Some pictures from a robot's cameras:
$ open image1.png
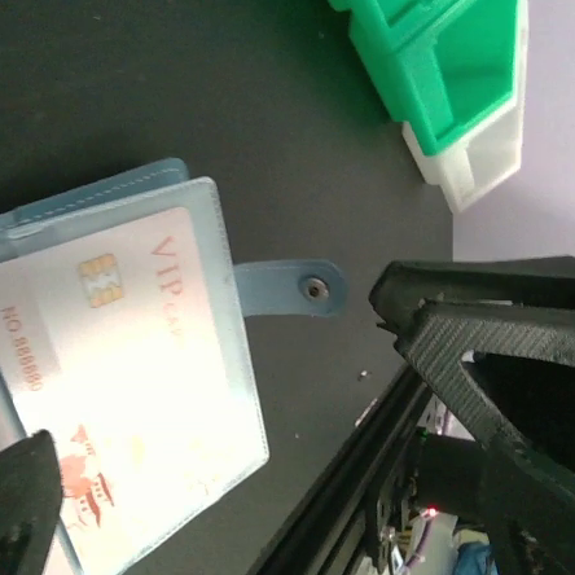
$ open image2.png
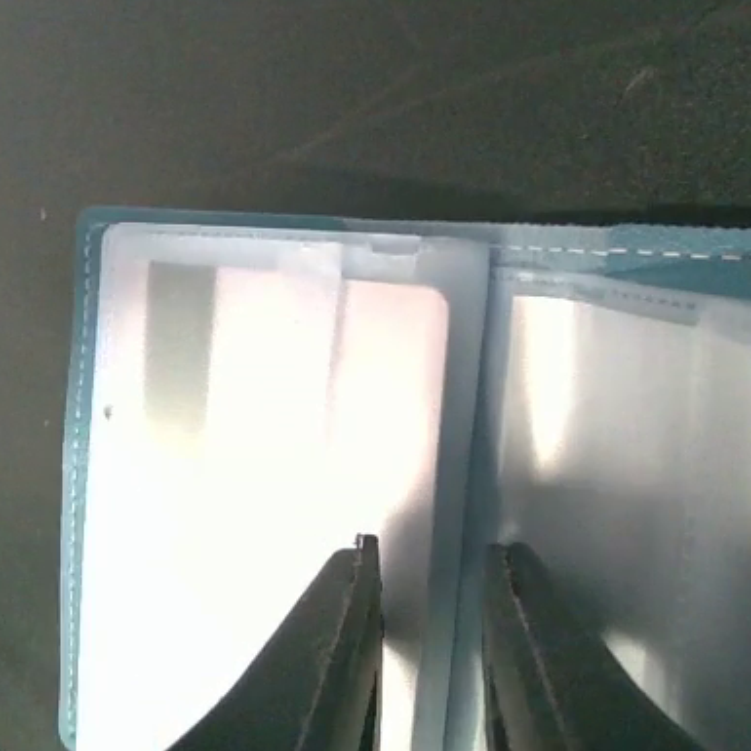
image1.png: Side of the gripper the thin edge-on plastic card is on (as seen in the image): left
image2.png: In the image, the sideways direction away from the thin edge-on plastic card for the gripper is left.
